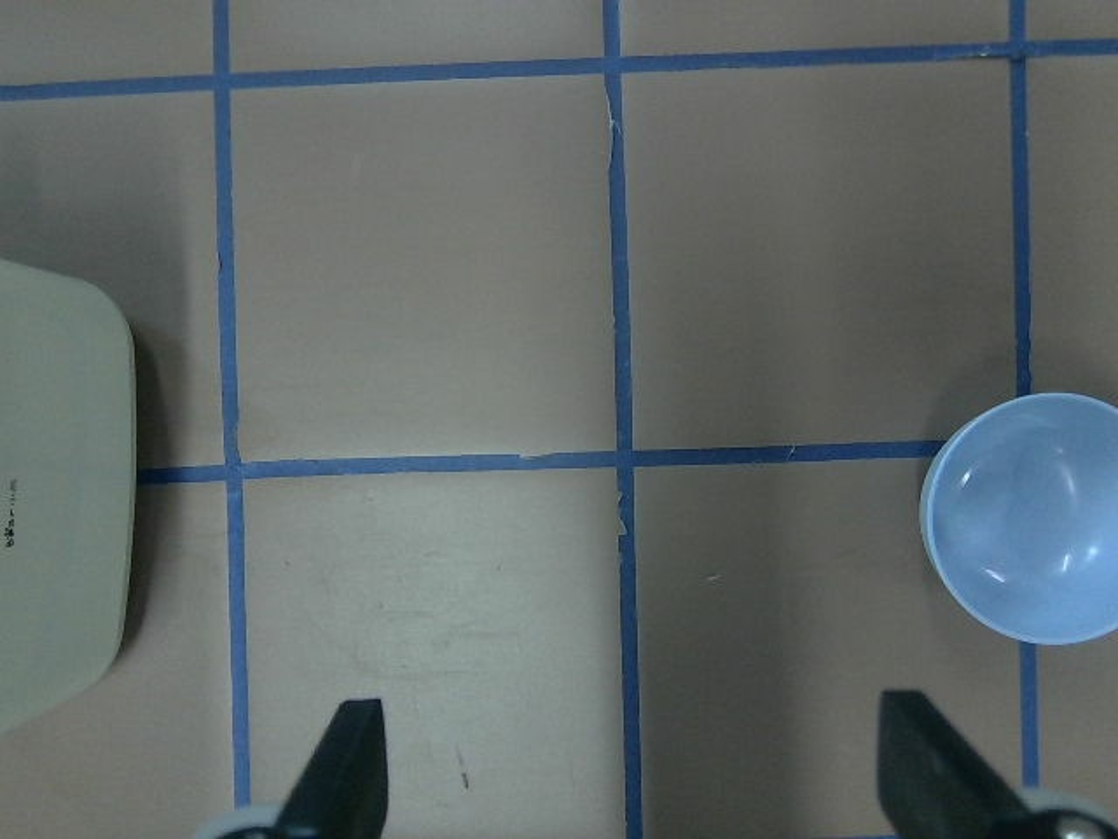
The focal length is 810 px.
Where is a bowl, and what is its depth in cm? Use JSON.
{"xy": [1019, 499], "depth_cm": 48.4}
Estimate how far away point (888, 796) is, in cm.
14.2
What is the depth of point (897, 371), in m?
0.489
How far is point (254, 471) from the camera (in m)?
0.498
